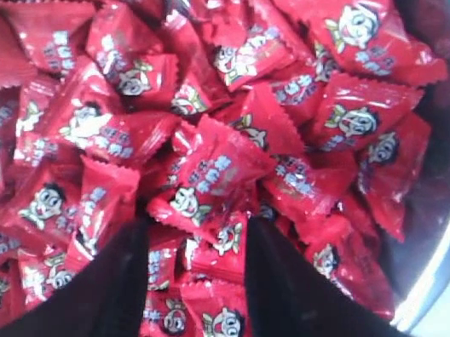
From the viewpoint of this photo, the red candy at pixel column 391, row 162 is 13.7 centimetres away.
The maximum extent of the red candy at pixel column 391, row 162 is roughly 3.6 centimetres.
